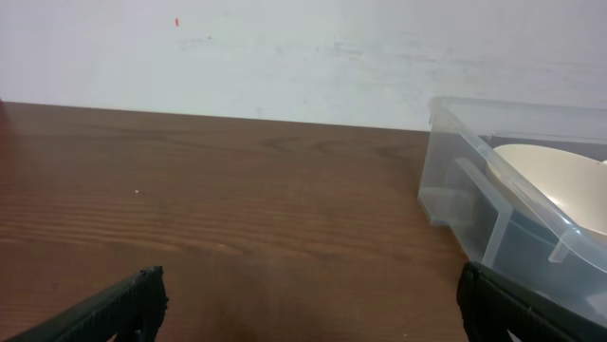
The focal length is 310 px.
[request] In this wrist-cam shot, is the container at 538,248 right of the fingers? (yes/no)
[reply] yes
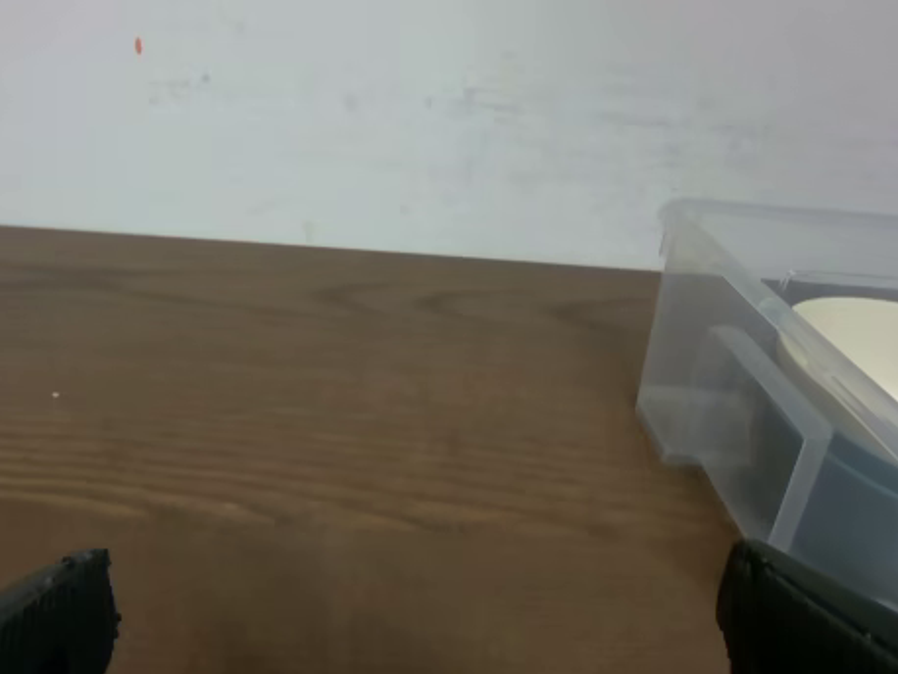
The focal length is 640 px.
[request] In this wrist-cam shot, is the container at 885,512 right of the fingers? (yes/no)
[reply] yes
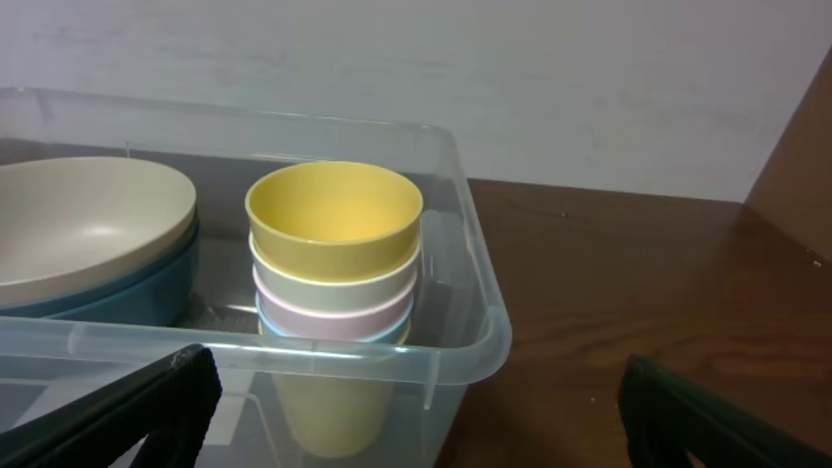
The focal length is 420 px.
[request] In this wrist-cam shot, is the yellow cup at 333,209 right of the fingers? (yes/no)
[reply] no
